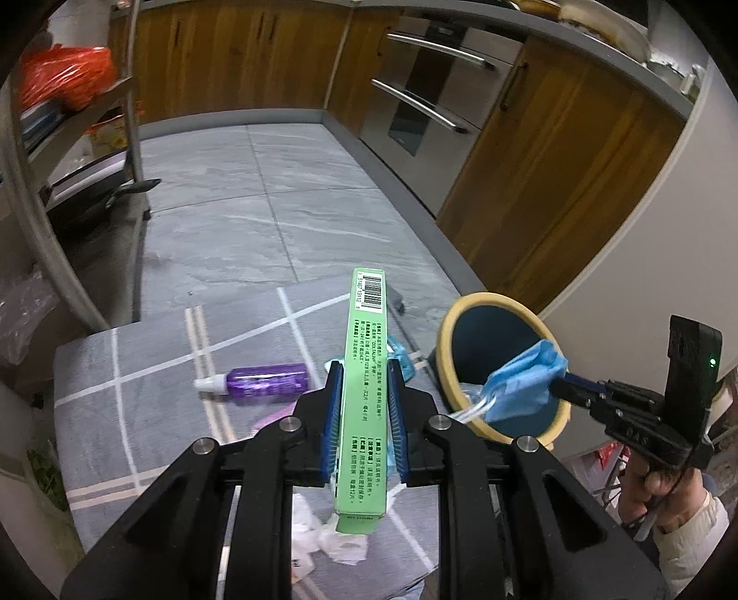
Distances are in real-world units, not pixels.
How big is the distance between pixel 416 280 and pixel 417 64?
0.732 meters

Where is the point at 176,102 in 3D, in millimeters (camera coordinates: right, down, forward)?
(-937, -992, 894)

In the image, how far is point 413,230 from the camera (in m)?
0.938

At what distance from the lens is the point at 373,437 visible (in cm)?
9.6

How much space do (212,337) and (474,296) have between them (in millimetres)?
378

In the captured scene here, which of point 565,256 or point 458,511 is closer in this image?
point 458,511

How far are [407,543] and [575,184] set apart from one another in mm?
655

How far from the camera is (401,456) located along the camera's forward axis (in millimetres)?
73

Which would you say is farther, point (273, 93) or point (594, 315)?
point (273, 93)

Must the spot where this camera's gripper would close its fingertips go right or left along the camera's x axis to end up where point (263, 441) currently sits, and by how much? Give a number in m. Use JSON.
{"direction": "left", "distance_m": 0.029}

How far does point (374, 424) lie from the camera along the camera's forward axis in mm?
99

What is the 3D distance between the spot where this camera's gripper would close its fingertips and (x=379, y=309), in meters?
0.033

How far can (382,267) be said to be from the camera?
79.4cm

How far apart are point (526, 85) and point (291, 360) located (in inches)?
28.67

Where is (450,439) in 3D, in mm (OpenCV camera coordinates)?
(24, 38, 70)

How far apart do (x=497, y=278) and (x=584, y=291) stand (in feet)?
0.978

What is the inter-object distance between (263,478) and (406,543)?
0.904ft

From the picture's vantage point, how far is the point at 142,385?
24.1cm

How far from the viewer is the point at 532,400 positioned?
7.83 inches

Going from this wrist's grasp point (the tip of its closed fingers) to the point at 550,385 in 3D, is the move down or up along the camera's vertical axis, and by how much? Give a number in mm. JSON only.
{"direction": "down", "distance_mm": 35}

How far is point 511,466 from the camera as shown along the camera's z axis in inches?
2.43

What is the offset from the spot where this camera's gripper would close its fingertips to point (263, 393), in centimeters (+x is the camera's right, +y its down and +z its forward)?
(-10.6, 6.0, 13.9)

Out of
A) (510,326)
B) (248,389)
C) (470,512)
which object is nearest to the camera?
(470,512)

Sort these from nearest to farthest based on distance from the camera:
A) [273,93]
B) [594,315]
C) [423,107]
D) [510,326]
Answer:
[594,315], [510,326], [423,107], [273,93]

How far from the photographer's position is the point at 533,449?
0.061 meters

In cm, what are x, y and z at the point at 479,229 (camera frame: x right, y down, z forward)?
(29.8, -19.1, 68.4)

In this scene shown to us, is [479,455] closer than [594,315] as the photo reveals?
Yes
